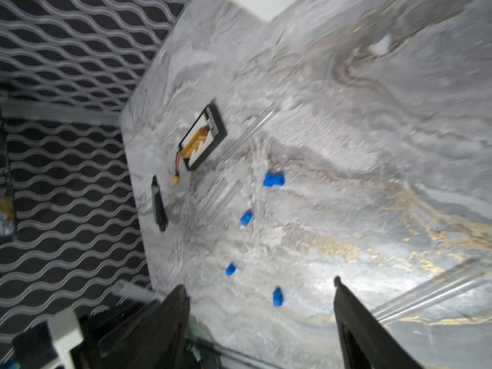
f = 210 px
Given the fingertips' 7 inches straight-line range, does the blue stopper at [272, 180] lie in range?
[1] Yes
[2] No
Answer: 2
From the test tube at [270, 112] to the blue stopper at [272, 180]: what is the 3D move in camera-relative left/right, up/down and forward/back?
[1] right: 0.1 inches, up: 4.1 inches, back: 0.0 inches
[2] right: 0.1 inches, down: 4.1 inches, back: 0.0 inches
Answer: 2
